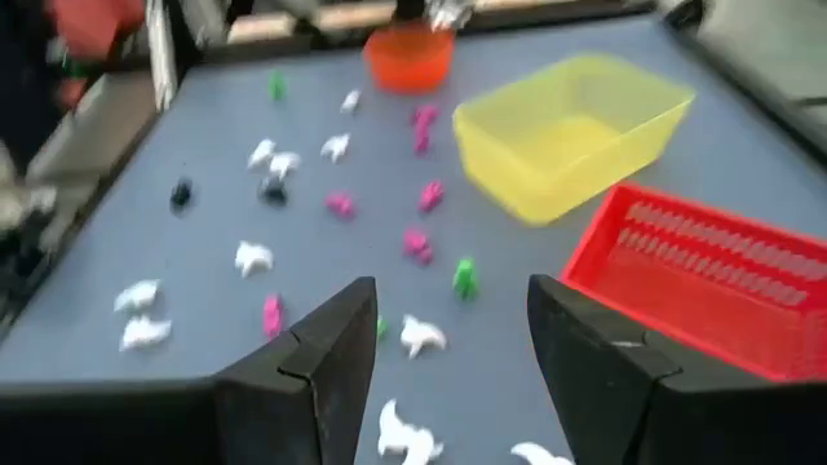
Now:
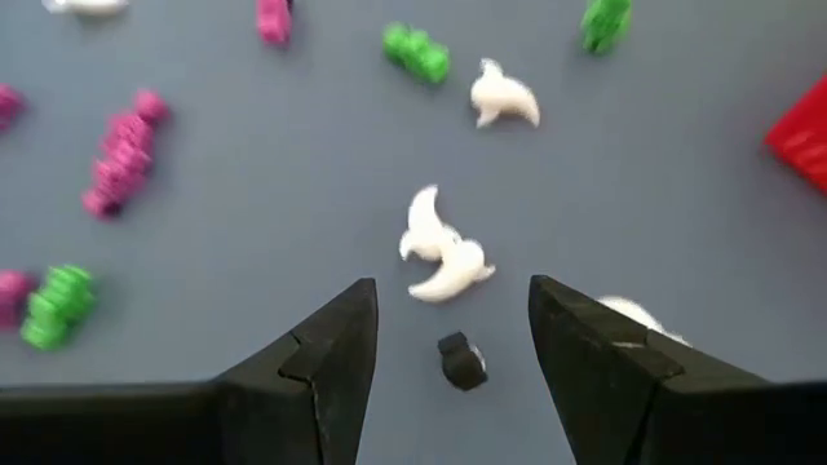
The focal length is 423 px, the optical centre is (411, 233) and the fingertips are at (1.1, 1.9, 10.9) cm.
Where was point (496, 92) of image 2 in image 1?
[416, 334]
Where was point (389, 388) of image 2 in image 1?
out of view
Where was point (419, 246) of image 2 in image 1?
[390, 444]
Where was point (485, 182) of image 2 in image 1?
[423, 390]
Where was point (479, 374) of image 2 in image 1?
out of view
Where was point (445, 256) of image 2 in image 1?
[408, 447]
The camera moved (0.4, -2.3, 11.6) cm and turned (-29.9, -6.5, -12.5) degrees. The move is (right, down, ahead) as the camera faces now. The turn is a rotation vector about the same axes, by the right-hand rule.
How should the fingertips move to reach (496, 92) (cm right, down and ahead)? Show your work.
In image 1: (416, 334)
Lens distortion: small
Without the rotation = (416, 334) rotated by (29.9, 6.5, 12.5) degrees = (468, 114)
Shift in x = 468 - 496 = -28 px
Pixels from centre = 468 - 411 = 57 px
Depth = (focal length * move right - pixels from centre * move ahead) / shift = (423 * 0.4 - 57 * 11.6) / (-28) = (169.2 - 661.2) / (-28) = -492 / (-28) = 17.6 cm
Right of the camera = (x - centre x) * depth / focal length = (496 - 411) * 17.6 / 423 = 3.5 cm
Down from the camera = (y - centre y) * depth / focal length = (92 - 233) * 17.6 / 423 = -5.9 cm
From the fingertips = (right, down, depth) - fingertips = (3.5, -5.9, 17.6) - (1.1, 1.9, 10.9) = (2.4, -7.8, 6.7) cm
Between the fingers? no
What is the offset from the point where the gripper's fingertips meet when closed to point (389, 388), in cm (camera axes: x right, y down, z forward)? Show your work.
In image 1: out of view, so can't triangulate
Estimated depth: about 16.2 cm
Right of the camera = (x - centre x) * depth / focal length = (389 - 411) * 16.2 / 423 = -0.8 cm
Down from the camera = (y - centre y) * depth / focal length = (388 - 233) * 16.2 / 423 = 5.9 cm
From the fingertips = (right, down, depth) - fingertips = (-0.8, 5.9, 16.2) - (1.1, 1.9, 10.9) = (-1.9, 4.0, 5.3) cm
Between the fingers? no
